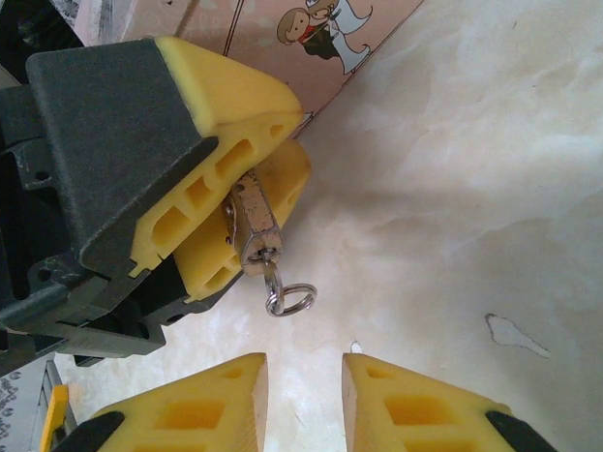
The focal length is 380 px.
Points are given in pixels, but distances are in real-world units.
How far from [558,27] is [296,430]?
0.528 feet

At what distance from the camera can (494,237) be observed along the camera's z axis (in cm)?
10.5

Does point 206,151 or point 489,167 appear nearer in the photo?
point 206,151

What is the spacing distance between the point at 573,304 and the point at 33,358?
0.138m

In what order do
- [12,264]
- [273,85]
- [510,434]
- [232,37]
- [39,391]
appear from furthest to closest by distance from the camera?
[39,391] > [232,37] > [273,85] > [12,264] > [510,434]

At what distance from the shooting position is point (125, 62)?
0.308 feet

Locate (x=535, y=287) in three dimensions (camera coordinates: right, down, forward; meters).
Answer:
(0.059, 0.016, 0.095)

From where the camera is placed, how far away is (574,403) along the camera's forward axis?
0.085 meters

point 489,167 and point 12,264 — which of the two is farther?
point 489,167

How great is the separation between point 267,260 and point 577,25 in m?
0.103

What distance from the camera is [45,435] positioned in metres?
0.471

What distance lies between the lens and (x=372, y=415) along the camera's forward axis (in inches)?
2.47

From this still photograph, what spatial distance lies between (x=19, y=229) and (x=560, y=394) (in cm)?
13.2

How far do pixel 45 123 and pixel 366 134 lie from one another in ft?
0.346

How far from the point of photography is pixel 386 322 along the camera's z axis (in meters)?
0.128

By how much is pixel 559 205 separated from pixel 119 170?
0.104m

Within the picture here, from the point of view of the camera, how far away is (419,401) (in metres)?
0.071

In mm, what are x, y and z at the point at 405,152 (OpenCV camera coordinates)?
(36, -26, 133)

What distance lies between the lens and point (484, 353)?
0.333ft

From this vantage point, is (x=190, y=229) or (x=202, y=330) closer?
(x=190, y=229)

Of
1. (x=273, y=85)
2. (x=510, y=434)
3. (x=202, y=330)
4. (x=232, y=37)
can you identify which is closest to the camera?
(x=510, y=434)

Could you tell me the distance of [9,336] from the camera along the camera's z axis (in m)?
0.088

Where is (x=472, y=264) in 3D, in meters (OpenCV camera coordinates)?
(0.049, 0.011, 0.108)
